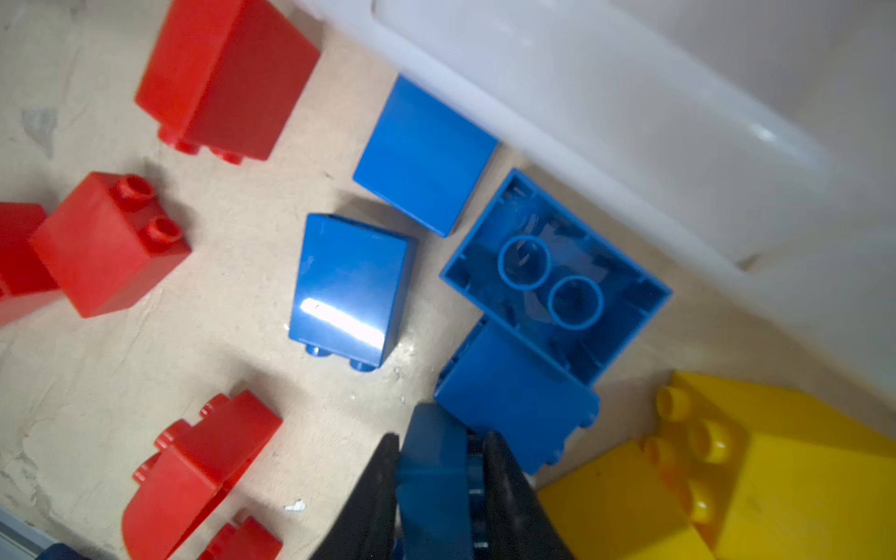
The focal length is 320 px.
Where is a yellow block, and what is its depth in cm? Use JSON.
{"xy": [779, 475], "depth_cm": 7.4}
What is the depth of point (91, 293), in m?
0.11
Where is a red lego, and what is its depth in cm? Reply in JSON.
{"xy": [231, 61], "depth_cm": 8.0}
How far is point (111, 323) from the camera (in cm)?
13.0
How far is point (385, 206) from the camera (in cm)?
10.8
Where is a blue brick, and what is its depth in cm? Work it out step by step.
Position in the image: (427, 152)
Edge pixels: (376, 127), (472, 189)
Size in the image = √((472 - 376)² + (189 - 127)²) = 114 px
Actual size ≈ 3.2 cm
Distance = focal length × actual size / size in the image = 320 × 3.2 / 114 = 9.0 cm
